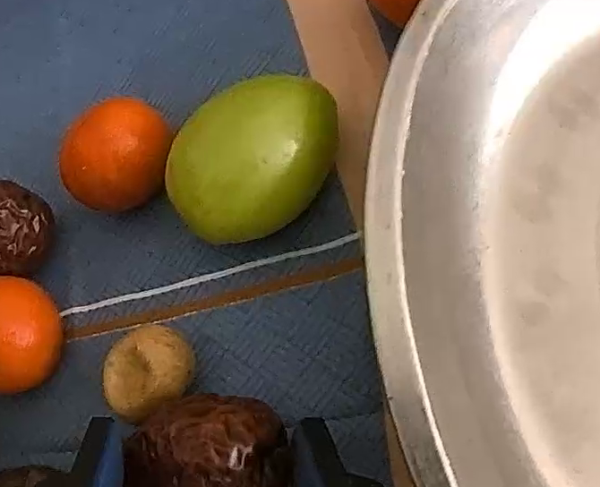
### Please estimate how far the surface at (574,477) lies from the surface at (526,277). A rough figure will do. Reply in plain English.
Around 51 millimeters.

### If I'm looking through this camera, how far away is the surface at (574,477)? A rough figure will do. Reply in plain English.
It's about 112 millimeters away.

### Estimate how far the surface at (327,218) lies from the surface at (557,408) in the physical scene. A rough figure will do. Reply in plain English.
It comes to 79 millimeters.

